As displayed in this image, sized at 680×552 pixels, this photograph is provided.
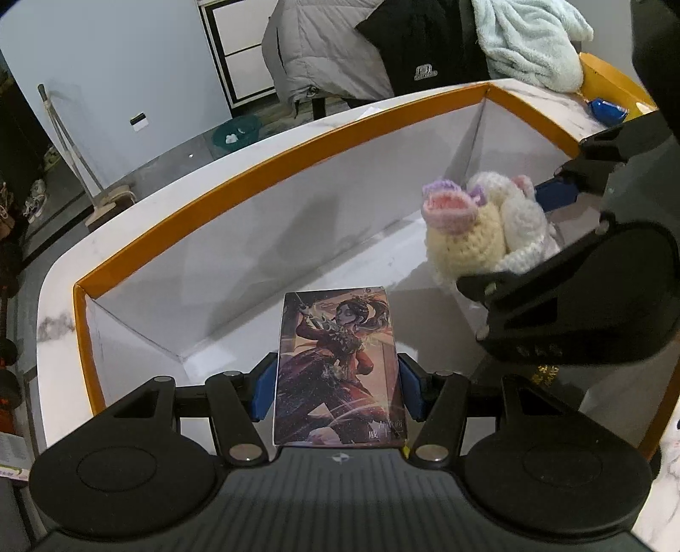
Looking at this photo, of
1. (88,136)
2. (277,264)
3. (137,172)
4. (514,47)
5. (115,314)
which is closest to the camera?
(115,314)

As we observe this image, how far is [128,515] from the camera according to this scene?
0.113 ft

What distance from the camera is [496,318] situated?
116 millimetres

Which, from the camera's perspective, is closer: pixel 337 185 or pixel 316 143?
pixel 316 143

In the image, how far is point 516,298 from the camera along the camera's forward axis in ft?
0.383

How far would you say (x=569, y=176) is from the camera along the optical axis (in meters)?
0.138

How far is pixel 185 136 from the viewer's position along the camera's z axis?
1.430 m

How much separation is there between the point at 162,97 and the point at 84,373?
1.629 metres

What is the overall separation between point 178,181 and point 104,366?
26.5cm

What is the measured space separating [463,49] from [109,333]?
0.640 metres

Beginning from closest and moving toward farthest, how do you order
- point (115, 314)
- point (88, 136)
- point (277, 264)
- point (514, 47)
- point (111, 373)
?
point (111, 373)
point (115, 314)
point (277, 264)
point (514, 47)
point (88, 136)

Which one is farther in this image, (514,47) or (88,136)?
(88,136)

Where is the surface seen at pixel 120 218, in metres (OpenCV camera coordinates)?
(-0.252, -0.075, 0.295)

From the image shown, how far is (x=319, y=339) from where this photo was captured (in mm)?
145

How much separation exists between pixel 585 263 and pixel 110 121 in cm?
173.3

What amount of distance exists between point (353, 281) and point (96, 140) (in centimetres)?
164.0

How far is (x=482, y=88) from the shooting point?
180 mm

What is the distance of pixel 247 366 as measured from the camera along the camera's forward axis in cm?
20.8

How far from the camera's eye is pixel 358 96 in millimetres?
665

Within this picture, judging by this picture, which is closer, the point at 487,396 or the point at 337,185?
the point at 487,396

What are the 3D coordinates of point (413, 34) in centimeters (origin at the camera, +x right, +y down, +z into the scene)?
(15.7, -53.6, 51.0)

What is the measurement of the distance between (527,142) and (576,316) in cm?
16.8

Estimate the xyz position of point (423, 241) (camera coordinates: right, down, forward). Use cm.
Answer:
(6.6, -3.5, 24.9)
